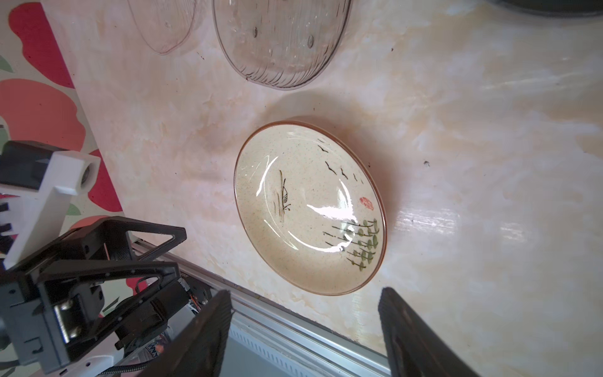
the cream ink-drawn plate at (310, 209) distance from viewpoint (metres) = 0.24
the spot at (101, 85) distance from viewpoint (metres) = 0.44
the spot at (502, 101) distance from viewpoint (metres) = 0.13
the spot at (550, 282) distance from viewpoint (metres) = 0.15
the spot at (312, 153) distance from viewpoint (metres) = 0.21
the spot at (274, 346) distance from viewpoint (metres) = 0.38
